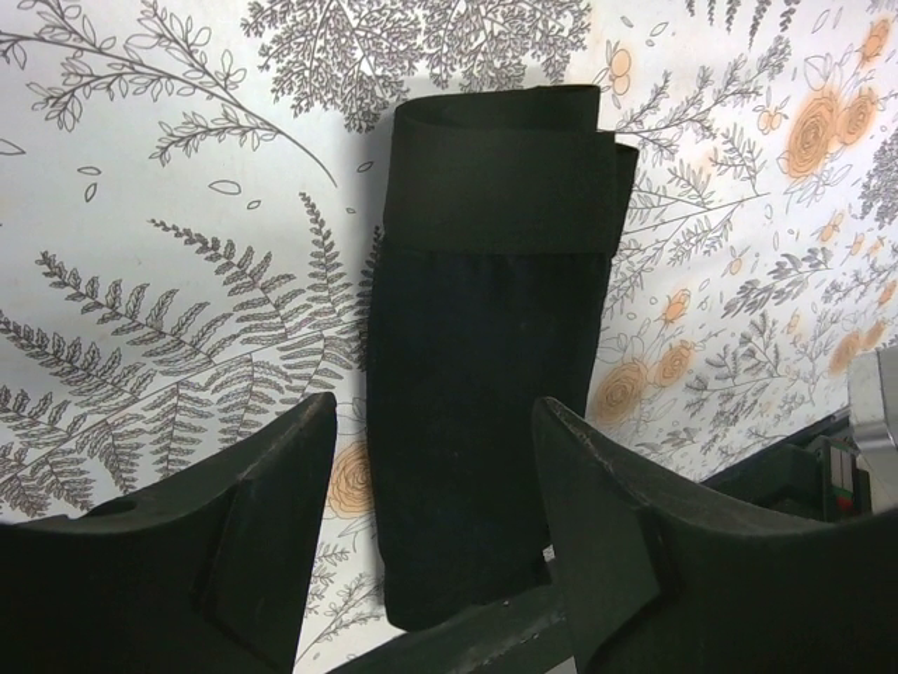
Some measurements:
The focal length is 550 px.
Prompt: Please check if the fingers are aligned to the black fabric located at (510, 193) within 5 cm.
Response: Yes.

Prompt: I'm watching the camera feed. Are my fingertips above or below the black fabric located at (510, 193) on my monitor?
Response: Below.

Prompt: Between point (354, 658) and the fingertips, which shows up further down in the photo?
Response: Point (354, 658).

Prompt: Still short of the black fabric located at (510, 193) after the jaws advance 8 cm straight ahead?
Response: No.

